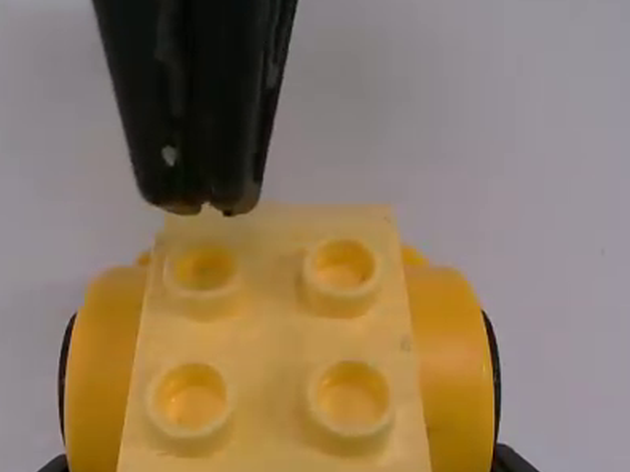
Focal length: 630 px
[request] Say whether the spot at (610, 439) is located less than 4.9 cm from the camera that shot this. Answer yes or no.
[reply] No
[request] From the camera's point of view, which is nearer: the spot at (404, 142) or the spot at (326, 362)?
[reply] The spot at (326, 362)
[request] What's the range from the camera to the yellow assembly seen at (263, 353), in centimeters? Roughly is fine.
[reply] 7 cm
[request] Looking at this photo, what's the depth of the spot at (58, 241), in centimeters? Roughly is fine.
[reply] 13 cm
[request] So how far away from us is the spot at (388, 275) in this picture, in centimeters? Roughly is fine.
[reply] 8 cm
